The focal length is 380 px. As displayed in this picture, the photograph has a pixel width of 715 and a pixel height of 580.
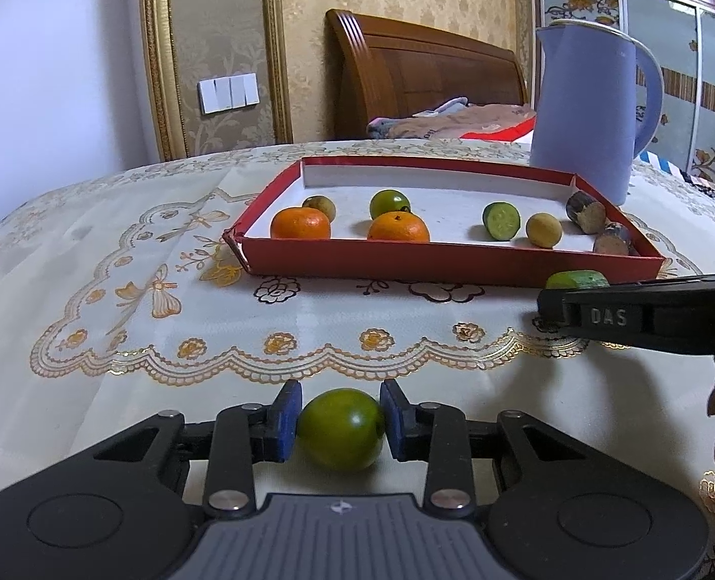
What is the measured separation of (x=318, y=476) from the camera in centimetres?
13.7

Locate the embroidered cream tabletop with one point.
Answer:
(91, 366)

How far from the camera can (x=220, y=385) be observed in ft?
0.589

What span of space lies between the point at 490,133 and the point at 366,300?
1197 mm

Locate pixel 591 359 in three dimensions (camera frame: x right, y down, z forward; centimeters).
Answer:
(13.7, 4.0, 18.8)

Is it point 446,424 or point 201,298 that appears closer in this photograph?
point 446,424

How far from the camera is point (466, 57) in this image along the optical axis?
1597mm

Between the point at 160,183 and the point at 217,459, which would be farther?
the point at 160,183

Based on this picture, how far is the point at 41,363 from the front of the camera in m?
0.182

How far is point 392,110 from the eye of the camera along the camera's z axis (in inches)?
48.21

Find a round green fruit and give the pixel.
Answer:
[341, 434]

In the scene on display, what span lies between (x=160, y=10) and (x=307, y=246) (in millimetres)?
831

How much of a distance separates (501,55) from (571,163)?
2.114 meters

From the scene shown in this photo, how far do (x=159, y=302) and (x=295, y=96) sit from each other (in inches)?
40.65

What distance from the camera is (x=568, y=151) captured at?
1.296 ft

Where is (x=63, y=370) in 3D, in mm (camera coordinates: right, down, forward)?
(-183, 50, 180)

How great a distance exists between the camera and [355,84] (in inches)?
43.65

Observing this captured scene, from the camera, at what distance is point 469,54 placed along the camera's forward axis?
161.8 centimetres

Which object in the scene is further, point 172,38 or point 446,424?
point 172,38
